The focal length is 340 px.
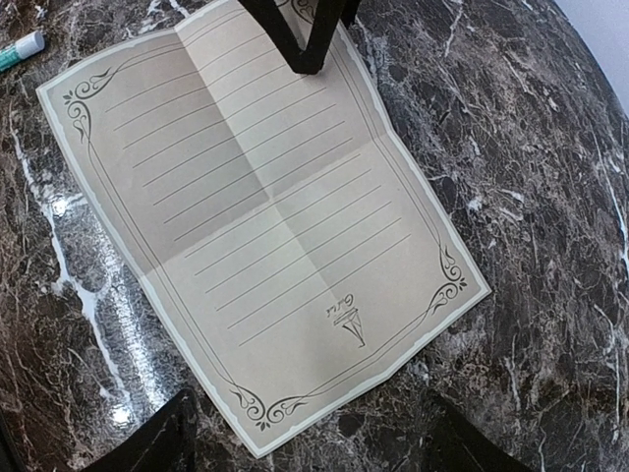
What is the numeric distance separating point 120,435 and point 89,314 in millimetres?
79

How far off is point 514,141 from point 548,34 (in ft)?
0.656

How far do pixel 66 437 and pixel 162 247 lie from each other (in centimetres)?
15.1

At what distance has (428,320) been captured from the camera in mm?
199

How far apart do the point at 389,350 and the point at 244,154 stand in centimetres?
14.7

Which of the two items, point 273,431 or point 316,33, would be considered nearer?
point 316,33

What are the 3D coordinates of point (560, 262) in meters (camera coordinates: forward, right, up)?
(0.220, 0.208, -0.021)

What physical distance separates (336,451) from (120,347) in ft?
0.481

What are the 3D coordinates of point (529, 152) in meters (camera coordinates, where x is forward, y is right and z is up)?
(0.234, 0.188, 0.070)

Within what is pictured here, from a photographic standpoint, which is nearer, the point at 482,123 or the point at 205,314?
the point at 205,314

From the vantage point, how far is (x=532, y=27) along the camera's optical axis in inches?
10.70

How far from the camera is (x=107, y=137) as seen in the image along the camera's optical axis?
0.523 ft

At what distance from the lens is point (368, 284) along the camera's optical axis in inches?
7.85

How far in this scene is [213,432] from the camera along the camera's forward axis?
6.83 inches

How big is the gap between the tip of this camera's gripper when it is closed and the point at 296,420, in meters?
0.103

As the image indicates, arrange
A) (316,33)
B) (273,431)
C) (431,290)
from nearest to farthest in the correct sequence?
(316,33)
(273,431)
(431,290)

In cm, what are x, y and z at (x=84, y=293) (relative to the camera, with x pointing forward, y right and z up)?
(17.8, -13.9, -3.6)

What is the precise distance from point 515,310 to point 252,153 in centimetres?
21.1

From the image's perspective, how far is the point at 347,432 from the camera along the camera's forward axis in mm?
182

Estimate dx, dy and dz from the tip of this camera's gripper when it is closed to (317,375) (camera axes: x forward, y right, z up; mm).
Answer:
(93, 7, -29)

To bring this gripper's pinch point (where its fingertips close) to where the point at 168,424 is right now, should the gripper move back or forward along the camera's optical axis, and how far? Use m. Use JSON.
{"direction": "back", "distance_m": 0.022}

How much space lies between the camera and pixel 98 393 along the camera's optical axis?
0.168 meters

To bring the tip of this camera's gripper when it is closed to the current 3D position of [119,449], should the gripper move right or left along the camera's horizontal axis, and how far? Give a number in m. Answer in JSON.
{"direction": "left", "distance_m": 0.043}

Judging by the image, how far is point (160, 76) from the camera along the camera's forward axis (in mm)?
170

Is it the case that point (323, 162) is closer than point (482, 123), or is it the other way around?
point (323, 162)

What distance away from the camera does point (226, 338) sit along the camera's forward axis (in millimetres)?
184

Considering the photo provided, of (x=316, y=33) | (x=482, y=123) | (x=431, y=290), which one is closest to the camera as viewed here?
(x=316, y=33)
